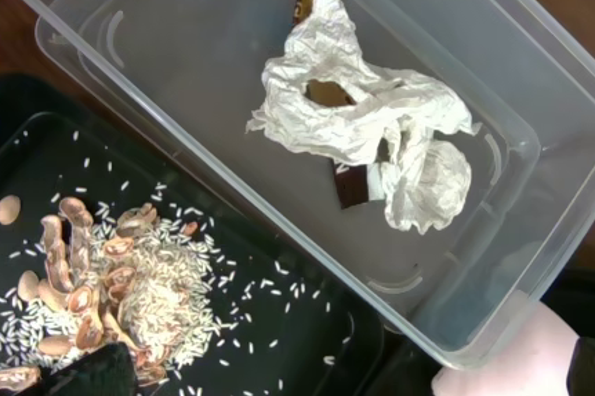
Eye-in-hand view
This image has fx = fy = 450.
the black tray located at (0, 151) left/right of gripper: Left
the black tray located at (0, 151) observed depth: 272 mm
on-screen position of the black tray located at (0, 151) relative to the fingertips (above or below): Above
